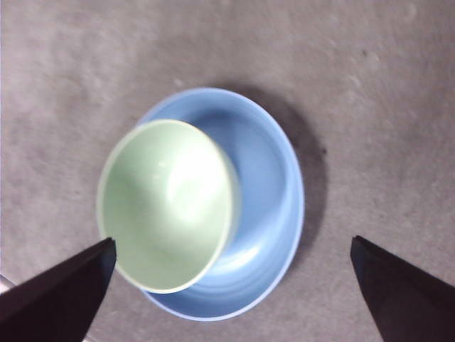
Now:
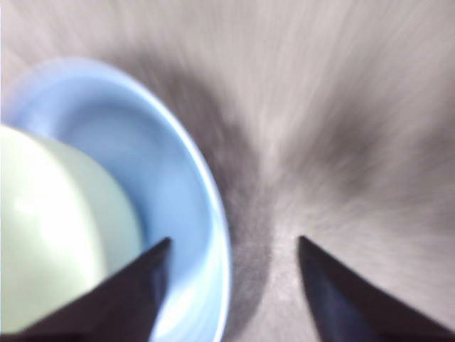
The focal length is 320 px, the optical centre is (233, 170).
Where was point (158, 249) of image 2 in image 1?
on the gripper
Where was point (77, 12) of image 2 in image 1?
[105, 46]
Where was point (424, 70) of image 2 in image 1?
[255, 41]
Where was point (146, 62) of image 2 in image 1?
[140, 63]
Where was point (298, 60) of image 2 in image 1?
[208, 47]
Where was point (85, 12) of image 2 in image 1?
[109, 45]
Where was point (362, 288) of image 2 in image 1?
on the gripper
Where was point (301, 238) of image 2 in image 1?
on the gripper
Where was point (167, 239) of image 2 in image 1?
on the gripper
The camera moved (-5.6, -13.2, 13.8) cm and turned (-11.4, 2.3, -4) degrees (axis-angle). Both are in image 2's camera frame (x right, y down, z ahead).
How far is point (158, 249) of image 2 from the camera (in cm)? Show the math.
Same point in image 1: it moves with the camera, so can't triangulate
Depth ≈ 11.0 cm
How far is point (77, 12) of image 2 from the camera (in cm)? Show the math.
Same point in image 1: (105, 46)
Lens distortion: small
Corrected for the turn = (105, 46) rotated by (11.4, -2.3, 4) degrees = (87, -48)
Disparity in y = -48 − 12 = -60 px
Pixels from centre = -48 − 170 = -218 px
Depth = (focal length × move down − pixels from centre × move ahead) ÷ disparity = (320 × (-13.2) − (-218) × 13.8) ÷ (-60) = (-4224 − (-3008.4)) ÷ (-60) = -1215.6 ÷ (-60) = 20.3 cm
